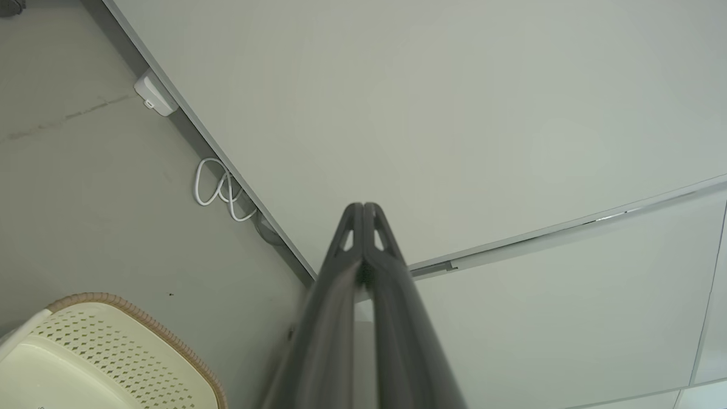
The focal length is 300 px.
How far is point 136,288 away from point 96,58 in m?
0.470

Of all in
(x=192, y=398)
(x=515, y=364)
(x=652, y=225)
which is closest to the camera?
(x=192, y=398)

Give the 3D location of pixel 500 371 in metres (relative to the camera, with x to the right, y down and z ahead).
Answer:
(0.566, 0.688, 1.219)

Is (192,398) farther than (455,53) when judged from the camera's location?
No

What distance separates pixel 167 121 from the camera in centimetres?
70.8

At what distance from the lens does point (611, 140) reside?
2.155 feet

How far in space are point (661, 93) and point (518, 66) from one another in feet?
1.077

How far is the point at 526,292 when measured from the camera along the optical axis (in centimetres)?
95.2

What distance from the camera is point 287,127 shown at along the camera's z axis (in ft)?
2.281

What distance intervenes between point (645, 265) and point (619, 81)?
0.599 m

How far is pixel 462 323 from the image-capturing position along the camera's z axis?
106.7 cm

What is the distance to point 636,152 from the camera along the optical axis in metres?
0.668

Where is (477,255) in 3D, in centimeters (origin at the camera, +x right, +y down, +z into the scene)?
(35.0, 15.6, 90.4)

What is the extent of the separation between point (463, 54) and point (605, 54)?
0.290 m

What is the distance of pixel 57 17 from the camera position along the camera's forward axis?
20.60 inches

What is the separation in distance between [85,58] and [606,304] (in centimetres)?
153.6

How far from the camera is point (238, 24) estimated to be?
1.885 ft

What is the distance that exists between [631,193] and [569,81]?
1.229 ft

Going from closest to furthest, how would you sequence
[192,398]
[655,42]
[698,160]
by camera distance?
1. [192,398]
2. [655,42]
3. [698,160]

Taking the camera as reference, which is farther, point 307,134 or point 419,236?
point 419,236

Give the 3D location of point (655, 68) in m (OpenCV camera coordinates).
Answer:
(0.608, -0.283, 0.563)

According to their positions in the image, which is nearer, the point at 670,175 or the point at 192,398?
the point at 192,398

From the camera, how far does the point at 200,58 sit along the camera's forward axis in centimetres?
61.5
